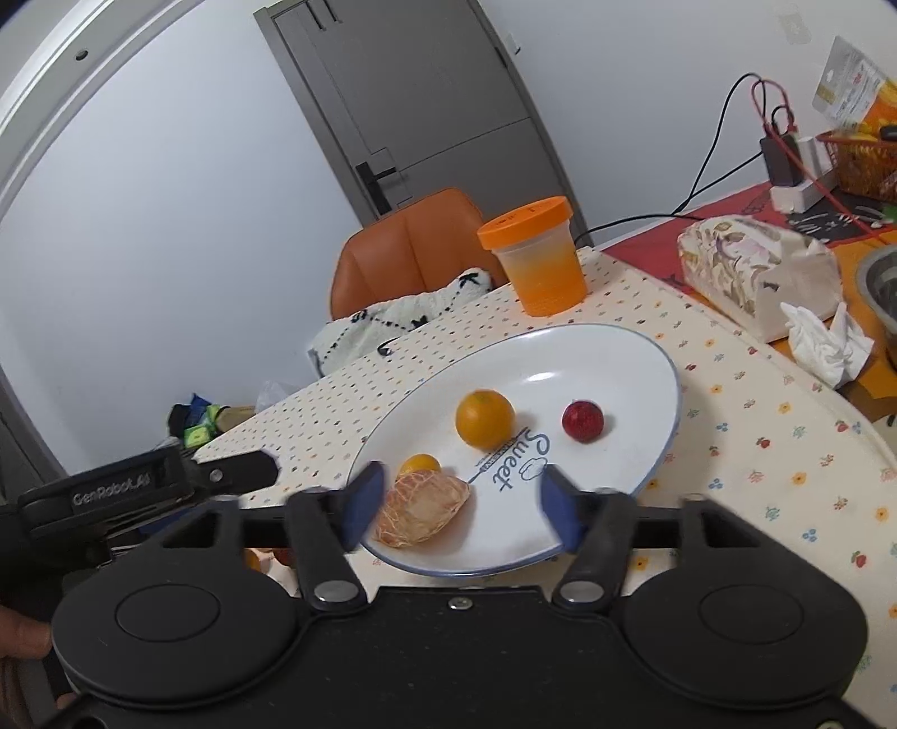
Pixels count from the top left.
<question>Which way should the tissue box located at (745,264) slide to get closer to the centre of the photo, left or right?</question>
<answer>left</answer>
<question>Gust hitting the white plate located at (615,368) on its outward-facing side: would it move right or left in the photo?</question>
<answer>left</answer>
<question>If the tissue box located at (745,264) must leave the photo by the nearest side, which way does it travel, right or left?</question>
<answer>right</answer>
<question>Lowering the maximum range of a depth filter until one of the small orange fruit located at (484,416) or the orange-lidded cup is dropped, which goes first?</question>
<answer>the orange-lidded cup</answer>
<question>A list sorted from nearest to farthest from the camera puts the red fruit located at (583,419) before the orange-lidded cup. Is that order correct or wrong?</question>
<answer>correct</answer>
